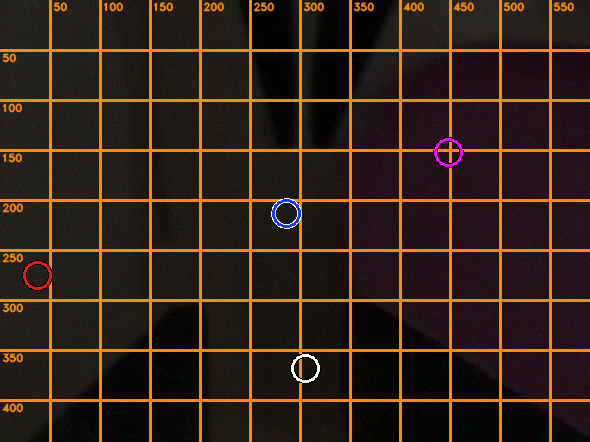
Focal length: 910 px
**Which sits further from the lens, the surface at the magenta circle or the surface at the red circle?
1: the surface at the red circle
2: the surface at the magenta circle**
2

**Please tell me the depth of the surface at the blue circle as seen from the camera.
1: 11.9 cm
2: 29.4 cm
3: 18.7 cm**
2

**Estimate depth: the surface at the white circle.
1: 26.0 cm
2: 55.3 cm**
1

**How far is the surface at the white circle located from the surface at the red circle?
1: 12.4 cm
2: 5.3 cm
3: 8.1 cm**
3

